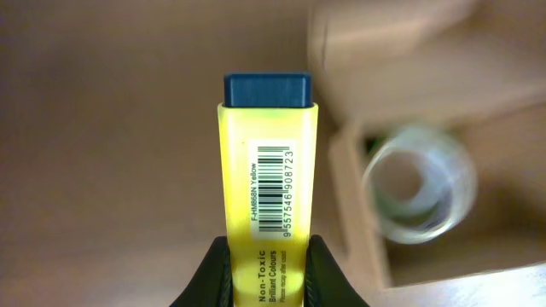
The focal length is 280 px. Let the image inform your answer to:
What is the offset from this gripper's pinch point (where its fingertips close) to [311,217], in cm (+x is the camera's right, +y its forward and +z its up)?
(4.5, 22.8, -4.0)

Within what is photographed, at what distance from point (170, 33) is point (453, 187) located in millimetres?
368

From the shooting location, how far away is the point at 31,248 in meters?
0.329

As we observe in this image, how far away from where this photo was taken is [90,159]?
34.0 cm

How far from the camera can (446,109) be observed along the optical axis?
0.243m

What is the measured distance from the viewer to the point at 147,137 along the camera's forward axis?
1.119ft

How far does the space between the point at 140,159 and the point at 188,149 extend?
0.198 feet

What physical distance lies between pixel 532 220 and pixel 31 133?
611mm

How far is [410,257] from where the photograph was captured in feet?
1.027

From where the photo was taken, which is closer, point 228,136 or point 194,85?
point 228,136

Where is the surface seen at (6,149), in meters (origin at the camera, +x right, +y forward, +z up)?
(-0.337, 0.345, 0.006)

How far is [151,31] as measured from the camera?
1.174 ft

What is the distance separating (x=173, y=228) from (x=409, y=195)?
0.267 m

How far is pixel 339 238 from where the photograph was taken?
32.0 cm

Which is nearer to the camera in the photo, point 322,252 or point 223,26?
point 322,252

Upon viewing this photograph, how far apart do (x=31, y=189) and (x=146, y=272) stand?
17.8 centimetres

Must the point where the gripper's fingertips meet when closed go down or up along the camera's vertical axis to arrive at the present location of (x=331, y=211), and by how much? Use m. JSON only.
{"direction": "down", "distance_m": 0.033}

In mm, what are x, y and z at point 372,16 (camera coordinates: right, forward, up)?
(125, 349, 175)

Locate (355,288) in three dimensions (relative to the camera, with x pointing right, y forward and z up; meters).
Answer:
(0.092, 0.313, -0.153)

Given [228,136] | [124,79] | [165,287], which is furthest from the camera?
[124,79]

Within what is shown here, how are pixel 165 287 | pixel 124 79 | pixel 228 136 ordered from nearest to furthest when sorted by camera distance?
pixel 228 136, pixel 165 287, pixel 124 79

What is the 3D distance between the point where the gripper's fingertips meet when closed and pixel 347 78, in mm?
243

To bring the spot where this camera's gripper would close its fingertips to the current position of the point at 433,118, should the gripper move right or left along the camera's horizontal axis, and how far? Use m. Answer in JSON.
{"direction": "right", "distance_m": 0.144}

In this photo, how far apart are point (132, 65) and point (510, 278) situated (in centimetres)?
51.6

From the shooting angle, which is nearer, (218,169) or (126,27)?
(218,169)

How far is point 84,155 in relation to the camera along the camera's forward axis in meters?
0.341

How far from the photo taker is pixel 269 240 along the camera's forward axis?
7.9cm
